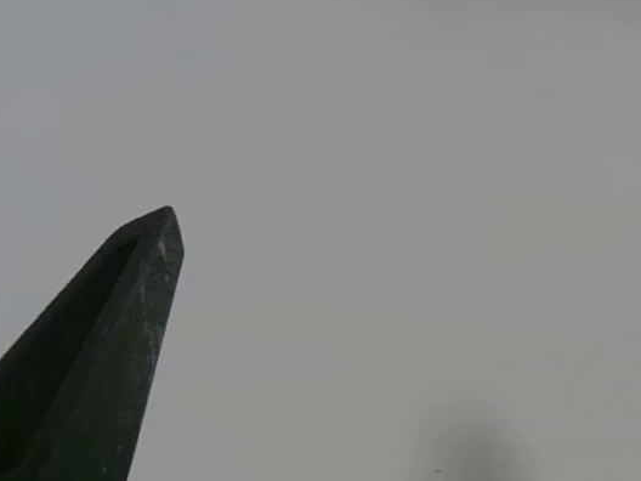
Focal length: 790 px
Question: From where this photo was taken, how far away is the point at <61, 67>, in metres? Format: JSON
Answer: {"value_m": 0.353}

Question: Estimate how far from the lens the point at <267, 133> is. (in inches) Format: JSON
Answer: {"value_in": 11.9}

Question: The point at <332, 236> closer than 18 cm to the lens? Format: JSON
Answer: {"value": false}

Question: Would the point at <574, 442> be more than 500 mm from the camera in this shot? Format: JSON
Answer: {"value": false}

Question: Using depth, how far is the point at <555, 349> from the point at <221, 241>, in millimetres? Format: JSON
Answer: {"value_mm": 113}

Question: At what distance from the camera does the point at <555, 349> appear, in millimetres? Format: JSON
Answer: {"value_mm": 214}

